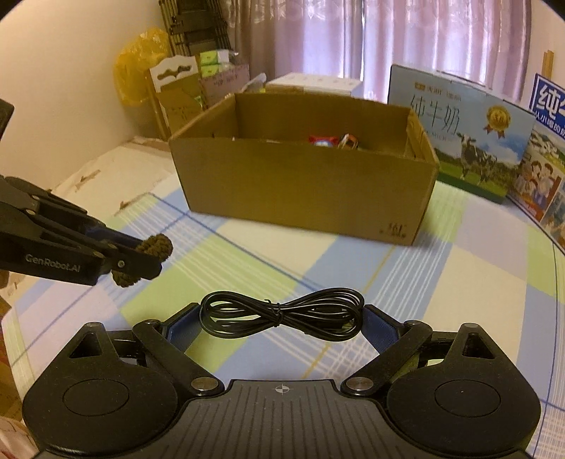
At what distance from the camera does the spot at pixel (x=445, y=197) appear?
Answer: Somewhere near 396 millimeters.
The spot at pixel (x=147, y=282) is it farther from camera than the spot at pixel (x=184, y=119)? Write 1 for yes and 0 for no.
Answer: 0
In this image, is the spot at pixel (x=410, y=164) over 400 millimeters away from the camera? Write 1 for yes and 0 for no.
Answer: 0
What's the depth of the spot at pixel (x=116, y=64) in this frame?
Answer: I'd estimate 1015 millimeters.
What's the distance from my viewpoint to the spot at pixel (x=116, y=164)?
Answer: 1189 millimeters, roughly.
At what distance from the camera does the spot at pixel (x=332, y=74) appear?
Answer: 1247 millimeters.
